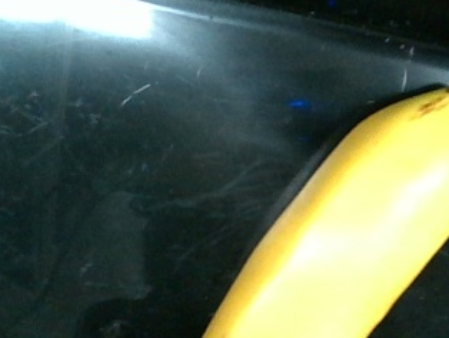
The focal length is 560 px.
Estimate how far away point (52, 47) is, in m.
0.162
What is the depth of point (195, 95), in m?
0.163
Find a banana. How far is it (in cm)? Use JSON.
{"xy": [351, 267], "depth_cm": 13.2}
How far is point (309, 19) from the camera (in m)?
0.157
